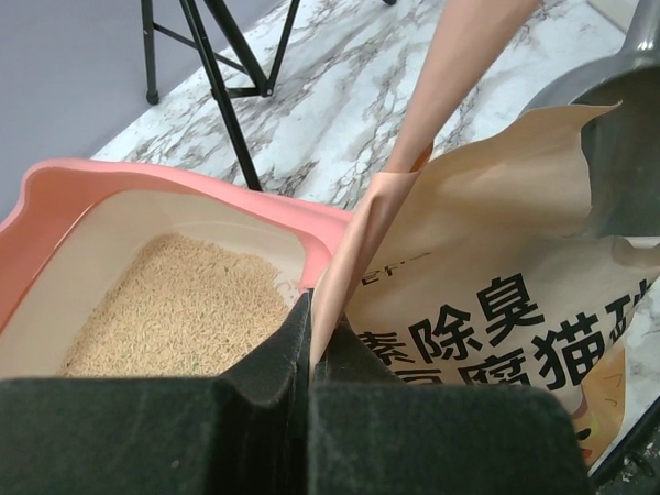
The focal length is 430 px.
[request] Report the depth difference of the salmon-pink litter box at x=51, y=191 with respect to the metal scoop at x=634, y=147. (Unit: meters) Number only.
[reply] 0.251
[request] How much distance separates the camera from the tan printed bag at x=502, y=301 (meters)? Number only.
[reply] 0.161
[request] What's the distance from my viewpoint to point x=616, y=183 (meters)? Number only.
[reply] 0.156
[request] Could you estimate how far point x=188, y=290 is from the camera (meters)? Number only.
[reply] 0.453
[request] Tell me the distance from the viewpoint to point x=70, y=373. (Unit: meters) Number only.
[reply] 0.441
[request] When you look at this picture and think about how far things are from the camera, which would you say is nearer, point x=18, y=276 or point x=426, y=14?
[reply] point x=18, y=276
